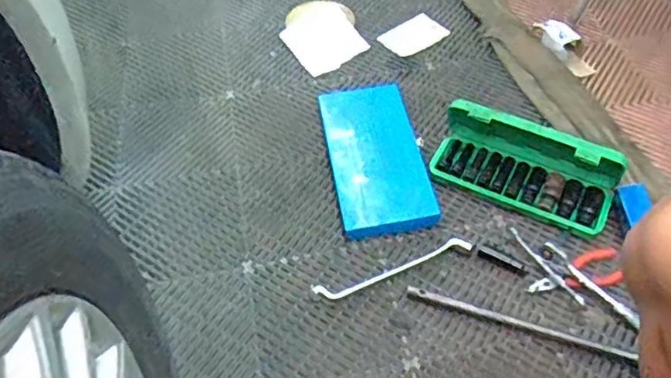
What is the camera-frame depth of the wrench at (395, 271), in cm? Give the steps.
Edges: (315, 294), (470, 242)
Real size across the line of sight ≈ 24.2 cm
Apparent size = √((470 − 315)² + (294 − 242)²) = 163 px
Focal length ≈ 620 px
Depth = focal length × real size / apparent size = 620 × 24.2 / 163 = 92.0 cm
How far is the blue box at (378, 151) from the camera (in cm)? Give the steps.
Edges: (364, 87), (394, 233)
Real size across the line of sight ≈ 25.6 cm
Apparent size = √((394 − 364)² + (233 − 87)²) = 149 px
Depth = focal length × real size / apparent size = 620 × 25.6 / 149 = 106.5 cm
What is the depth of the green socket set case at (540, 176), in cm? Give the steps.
Edges: (442, 140), (613, 199)
Real size across the line of sight ≈ 29.1 cm
Apparent size = √((613 − 442)² + (199 − 140)²) = 181 px
Depth = focal length × real size / apparent size = 620 × 29.1 / 181 = 99.7 cm
